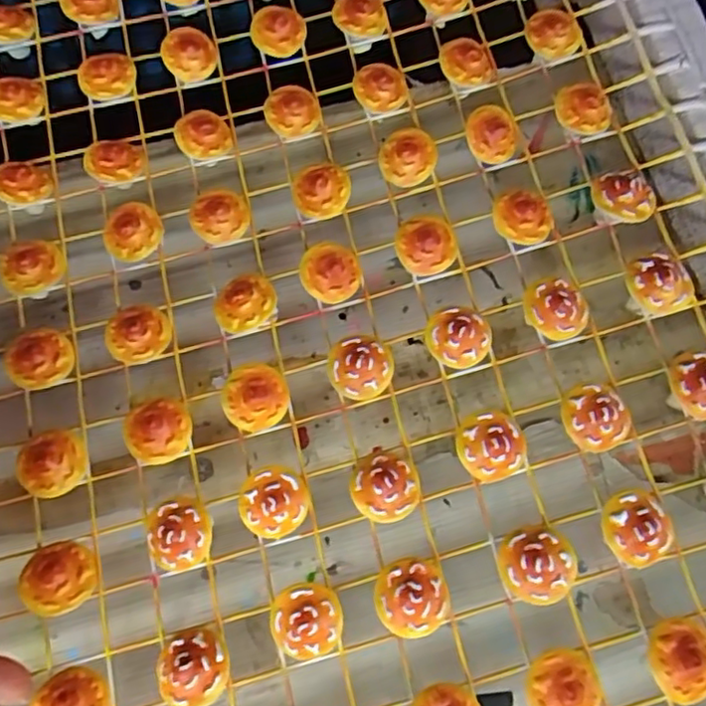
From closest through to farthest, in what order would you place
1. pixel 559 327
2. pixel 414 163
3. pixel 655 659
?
pixel 655 659
pixel 559 327
pixel 414 163

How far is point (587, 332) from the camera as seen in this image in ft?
0.626

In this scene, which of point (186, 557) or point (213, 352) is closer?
point (186, 557)

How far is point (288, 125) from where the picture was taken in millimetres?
216

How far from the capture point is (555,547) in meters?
0.168

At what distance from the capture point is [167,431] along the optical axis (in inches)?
7.25

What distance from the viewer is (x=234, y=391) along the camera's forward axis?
0.188m

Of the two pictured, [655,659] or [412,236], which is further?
[412,236]

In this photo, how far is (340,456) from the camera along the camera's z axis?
0.219 m

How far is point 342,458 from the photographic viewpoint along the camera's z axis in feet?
0.717

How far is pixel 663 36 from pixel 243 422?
7.60 inches

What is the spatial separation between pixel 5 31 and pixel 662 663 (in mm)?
288

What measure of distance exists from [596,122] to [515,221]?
0.047 metres

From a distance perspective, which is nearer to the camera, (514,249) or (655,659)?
(655,659)

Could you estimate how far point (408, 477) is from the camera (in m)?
0.178

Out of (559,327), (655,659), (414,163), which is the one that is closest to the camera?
(655,659)

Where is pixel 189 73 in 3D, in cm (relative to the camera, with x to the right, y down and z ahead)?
(-5.9, -10.1, 22.5)

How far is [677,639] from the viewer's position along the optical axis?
16.0 cm

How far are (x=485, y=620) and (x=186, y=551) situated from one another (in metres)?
0.126

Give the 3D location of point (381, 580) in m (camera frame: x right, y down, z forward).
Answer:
(0.008, 0.062, 0.171)

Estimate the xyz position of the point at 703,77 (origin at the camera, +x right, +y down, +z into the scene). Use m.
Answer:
(0.117, -0.092, 0.209)

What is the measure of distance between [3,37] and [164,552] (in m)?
0.190

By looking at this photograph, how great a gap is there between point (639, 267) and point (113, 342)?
162 mm
